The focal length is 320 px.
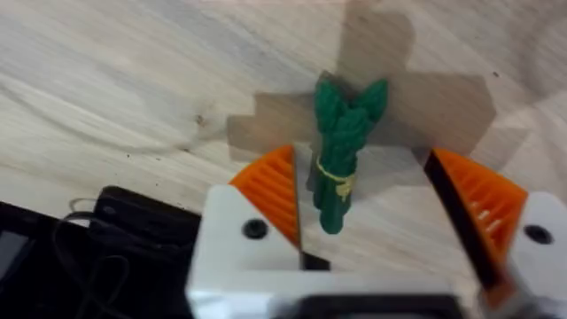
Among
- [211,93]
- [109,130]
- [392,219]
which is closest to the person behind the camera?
[211,93]

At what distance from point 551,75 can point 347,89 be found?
0.094 meters

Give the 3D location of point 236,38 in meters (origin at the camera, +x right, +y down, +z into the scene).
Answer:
(-0.020, -0.057, 0.149)

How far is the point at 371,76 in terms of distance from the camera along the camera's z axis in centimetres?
15.7

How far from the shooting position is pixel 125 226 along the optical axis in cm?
23.5

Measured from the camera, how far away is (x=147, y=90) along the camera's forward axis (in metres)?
0.170

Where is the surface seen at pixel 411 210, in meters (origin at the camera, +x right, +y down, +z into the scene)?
(0.087, 0.032, 0.216)

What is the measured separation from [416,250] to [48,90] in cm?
26.0

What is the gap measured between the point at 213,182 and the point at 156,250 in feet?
0.268

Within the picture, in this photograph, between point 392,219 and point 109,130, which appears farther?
point 392,219

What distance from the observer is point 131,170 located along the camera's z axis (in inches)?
8.26

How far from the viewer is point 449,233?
0.229 meters

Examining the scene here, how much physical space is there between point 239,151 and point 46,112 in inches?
4.38

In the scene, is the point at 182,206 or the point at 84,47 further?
the point at 182,206

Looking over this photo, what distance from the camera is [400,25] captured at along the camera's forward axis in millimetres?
141

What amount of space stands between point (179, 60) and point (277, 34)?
0.165 ft

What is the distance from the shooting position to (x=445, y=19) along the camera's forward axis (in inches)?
5.45

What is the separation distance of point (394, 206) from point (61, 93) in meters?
0.210

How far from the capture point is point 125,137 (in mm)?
192

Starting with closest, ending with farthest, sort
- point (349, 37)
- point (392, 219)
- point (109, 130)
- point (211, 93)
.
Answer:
1. point (349, 37)
2. point (211, 93)
3. point (109, 130)
4. point (392, 219)

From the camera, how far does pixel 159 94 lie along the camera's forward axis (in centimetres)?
17.1

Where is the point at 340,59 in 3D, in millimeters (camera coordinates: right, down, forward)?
(28, -49, 152)

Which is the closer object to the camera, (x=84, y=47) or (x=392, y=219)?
(x=84, y=47)
